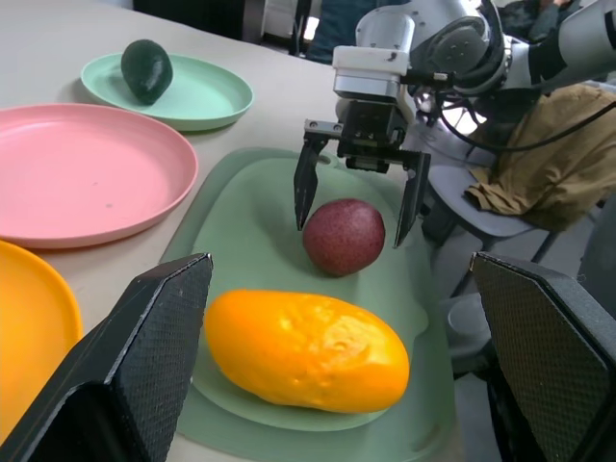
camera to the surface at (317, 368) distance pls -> 6.6 inches
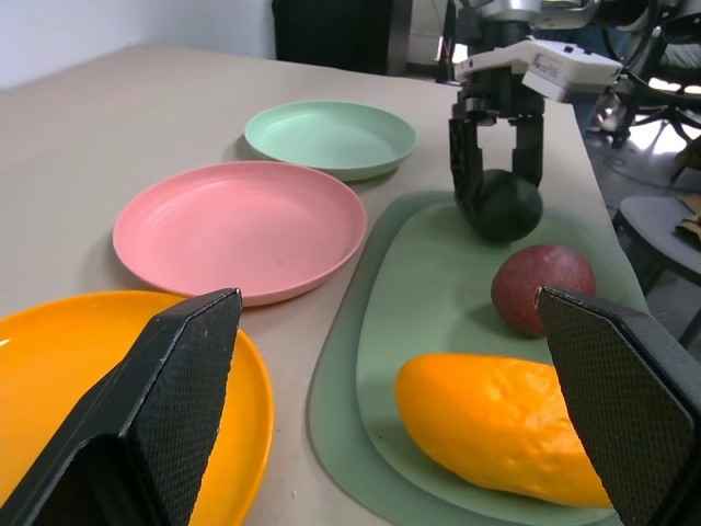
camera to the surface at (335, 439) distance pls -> 8.4 inches
